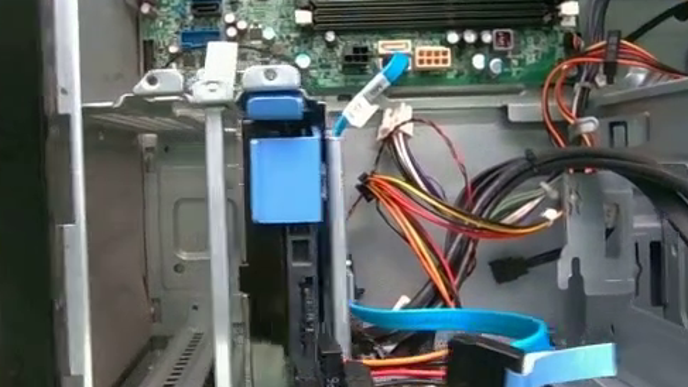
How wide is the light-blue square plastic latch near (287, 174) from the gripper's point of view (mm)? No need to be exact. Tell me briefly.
22 millimeters
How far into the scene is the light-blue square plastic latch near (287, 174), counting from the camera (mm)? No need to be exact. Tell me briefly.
Close to 171 millimeters.
